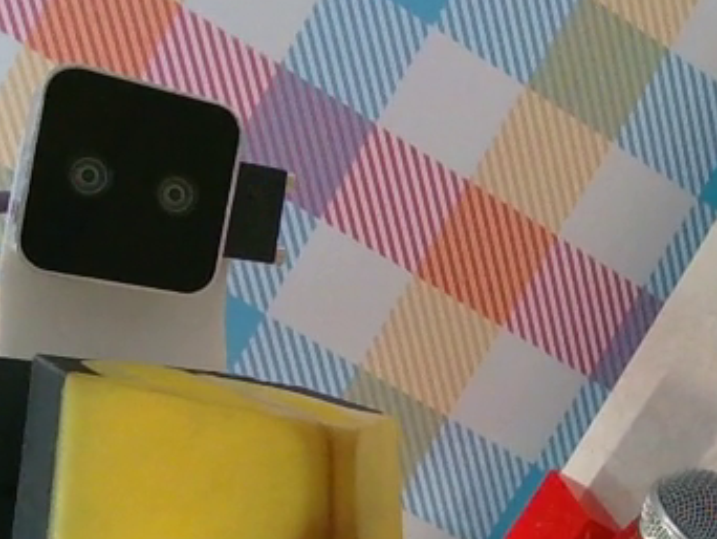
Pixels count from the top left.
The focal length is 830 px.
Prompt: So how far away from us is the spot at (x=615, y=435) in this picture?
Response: 58.4 cm or so.

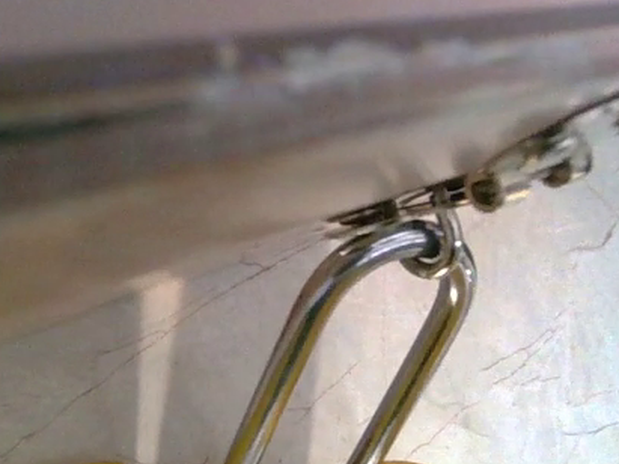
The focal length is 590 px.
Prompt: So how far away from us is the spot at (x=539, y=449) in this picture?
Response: 15.1 cm or so.

